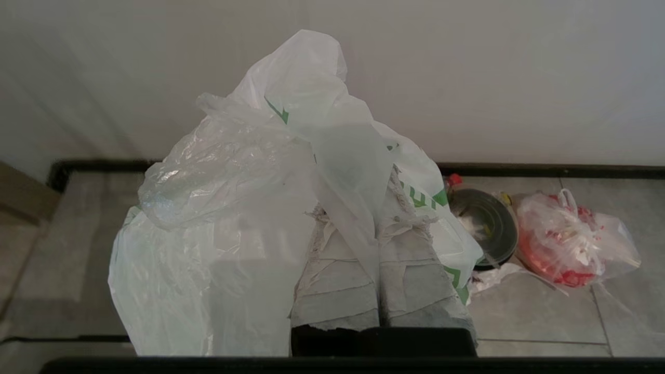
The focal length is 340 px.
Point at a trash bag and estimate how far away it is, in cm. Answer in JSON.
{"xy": [578, 251], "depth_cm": 63.7}
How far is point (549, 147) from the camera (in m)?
0.709
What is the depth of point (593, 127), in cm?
64.2
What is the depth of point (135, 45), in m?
0.494
